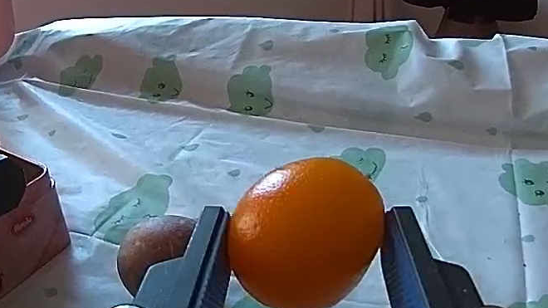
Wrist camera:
<question>After swapping the kiwi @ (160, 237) with the small orange fruit @ (307, 230), is the kiwi on the right or left side of the small orange fruit @ (307, 230), as seen by the camera?</question>
<answer>right</answer>
<question>If this photo is mirrored horizontally, which side of the kiwi will the small orange fruit @ (307, 230) be on, right or left?</question>
<answer>left</answer>
